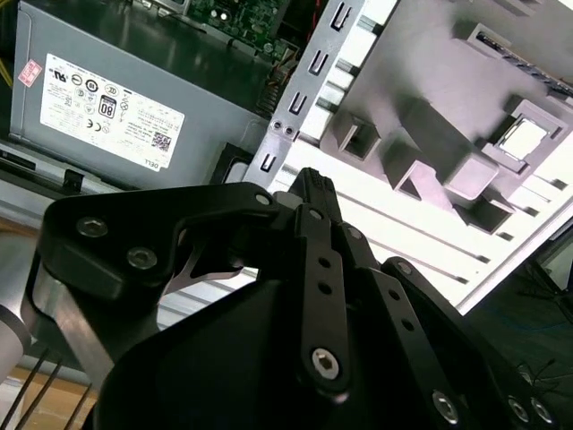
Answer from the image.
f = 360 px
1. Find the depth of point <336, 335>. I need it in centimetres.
7.1 cm
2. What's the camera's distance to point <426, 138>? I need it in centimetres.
29.2 cm
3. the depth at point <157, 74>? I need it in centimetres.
19.1 cm
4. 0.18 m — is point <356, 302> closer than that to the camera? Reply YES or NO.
YES
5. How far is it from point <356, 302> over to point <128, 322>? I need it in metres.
0.058 m
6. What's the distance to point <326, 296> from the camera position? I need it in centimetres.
8.2 cm
